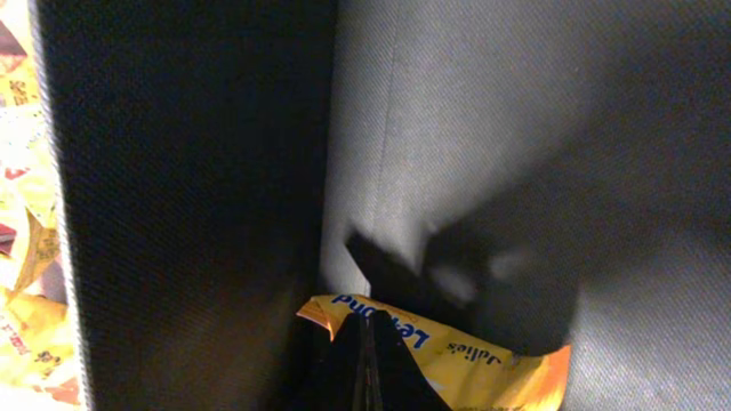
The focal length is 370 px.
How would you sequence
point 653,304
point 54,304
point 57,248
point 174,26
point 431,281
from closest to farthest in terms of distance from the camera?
1. point 174,26
2. point 653,304
3. point 431,281
4. point 57,248
5. point 54,304

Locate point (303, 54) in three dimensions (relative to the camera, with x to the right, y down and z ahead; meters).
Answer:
(-0.016, -0.040, 0.098)

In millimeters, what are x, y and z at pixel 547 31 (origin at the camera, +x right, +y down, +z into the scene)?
(45, -42, 89)

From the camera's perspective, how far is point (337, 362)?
0.230 ft

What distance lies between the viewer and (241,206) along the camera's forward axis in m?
0.086

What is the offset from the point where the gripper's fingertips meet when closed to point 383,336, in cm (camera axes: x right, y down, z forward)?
(0.5, -0.6, -1.4)

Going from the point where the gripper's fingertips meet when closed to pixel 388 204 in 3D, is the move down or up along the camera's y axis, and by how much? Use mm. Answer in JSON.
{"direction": "up", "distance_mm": 35}

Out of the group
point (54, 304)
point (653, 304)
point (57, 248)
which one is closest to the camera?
point (653, 304)

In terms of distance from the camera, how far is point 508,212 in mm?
101

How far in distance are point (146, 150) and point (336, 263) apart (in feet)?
0.252

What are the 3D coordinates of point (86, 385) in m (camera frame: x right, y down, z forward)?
(-0.046, 0.030, 0.061)

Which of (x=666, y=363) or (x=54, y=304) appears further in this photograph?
(x=54, y=304)

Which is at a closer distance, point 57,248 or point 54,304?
point 57,248

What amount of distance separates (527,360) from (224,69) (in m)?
0.106

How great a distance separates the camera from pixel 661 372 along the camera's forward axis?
0.092 meters

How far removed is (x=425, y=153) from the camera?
0.352 feet

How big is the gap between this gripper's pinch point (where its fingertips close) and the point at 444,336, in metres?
0.029

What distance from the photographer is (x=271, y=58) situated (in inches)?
3.39

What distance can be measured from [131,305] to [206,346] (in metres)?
0.025

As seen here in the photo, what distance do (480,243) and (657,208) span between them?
4.2cm

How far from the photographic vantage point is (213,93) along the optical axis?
0.072 meters

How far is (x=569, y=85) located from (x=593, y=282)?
50mm

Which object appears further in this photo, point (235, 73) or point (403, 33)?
point (403, 33)

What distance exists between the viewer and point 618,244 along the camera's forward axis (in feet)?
0.299

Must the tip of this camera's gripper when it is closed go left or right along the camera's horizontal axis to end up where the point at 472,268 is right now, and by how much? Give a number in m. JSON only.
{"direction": "right", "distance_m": 0.032}

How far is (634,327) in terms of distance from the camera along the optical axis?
9.3 centimetres
